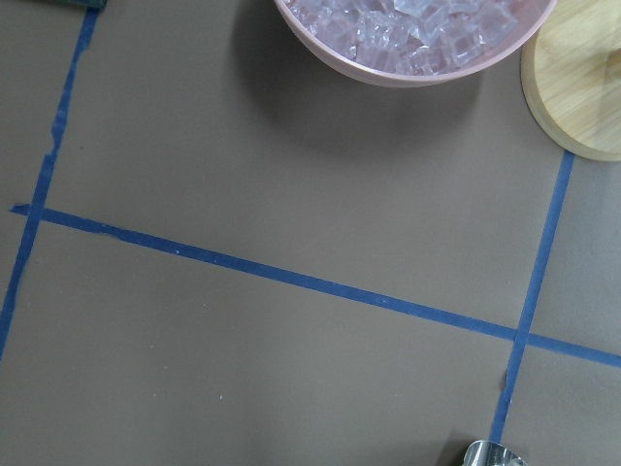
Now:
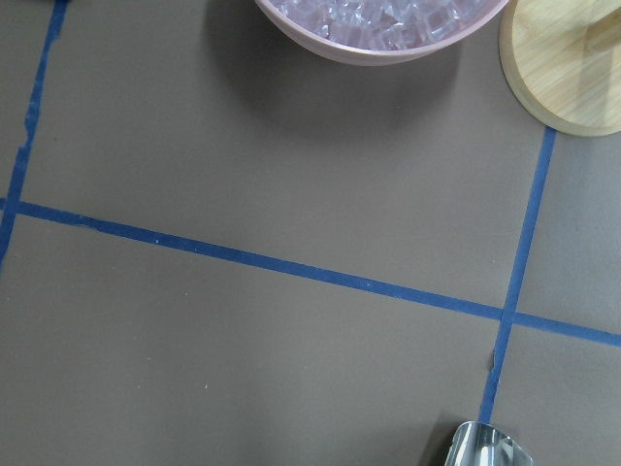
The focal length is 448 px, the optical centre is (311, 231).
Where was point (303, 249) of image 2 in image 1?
[321, 264]
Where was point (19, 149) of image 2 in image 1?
[45, 156]
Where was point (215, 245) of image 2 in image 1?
[235, 257]
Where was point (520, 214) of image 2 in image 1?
[537, 236]
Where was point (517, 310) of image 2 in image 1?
[531, 331]
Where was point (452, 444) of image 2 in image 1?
[463, 462]
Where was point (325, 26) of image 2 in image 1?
[353, 47]
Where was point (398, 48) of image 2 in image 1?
[424, 71]
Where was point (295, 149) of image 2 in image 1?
[316, 164]
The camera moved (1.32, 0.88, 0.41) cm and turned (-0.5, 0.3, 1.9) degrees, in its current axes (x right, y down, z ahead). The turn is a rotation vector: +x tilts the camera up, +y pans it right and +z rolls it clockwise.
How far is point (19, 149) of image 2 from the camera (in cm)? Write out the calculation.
Same point in image 1: (45, 156)
Lens distortion: small
Without the rotation = (45, 156) rotated by (0.5, -0.3, -1.9) degrees = (39, 161)
Parallax in x = 39 - 19 = 20 px
Pixels from centre = 39 - 311 = -272 px
Depth = (focal length * move right - pixels from centre * move ahead) / parallax = (448 * 1.32 - (-272) * 0.41) / 20 = (591.36 - (-111.52)) / 20 = 702.88 / 20 = 35.1 cm
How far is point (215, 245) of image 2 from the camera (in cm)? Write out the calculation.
Same point in image 1: (235, 257)
Lens distortion: small
Without the rotation = (235, 257) rotated by (0.5, -0.3, -1.9) degrees = (233, 256)
Parallax in x = 233 - 215 = 18 px
Pixels from centre = 233 - 311 = -78 px
Depth = (focal length * move right - pixels from centre * move ahead) / parallax = (448 * 1.32 - (-78) * 0.41) / 18 = (591.36 - (-31.98)) / 18 = 623.34 / 18 = 34.6 cm
